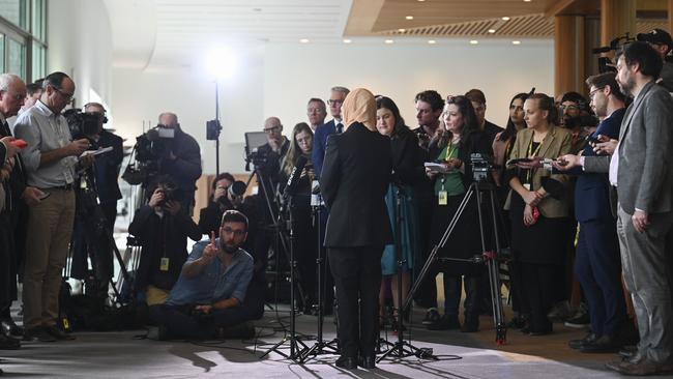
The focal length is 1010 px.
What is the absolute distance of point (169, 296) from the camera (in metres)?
6.65

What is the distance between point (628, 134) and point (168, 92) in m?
18.9

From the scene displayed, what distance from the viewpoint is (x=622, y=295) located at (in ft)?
18.4

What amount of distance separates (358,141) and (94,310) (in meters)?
2.76

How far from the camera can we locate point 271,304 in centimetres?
852

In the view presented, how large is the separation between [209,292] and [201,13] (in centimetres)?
867

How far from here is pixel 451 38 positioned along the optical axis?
52.5 feet

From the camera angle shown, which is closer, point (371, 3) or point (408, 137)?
point (408, 137)

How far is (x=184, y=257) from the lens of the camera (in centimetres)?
739

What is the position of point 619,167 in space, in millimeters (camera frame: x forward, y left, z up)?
(4824, -1352, 106)

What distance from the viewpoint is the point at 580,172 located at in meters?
5.71

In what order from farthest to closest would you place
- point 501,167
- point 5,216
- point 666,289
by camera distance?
point 501,167
point 5,216
point 666,289

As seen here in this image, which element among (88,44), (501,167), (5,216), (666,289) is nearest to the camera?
(666,289)

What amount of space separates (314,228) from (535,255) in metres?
2.09

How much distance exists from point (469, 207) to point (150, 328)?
7.30 feet

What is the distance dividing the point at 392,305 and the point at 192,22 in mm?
9697

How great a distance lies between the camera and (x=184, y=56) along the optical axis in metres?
19.8

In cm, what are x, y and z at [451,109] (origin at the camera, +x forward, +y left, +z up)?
(659, -75, 52)

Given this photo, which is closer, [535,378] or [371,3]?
[535,378]

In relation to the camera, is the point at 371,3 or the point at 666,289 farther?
the point at 371,3

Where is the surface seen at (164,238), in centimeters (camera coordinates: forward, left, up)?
(727, 124, -35)

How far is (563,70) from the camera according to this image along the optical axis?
1045 centimetres

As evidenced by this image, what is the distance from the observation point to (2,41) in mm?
9141
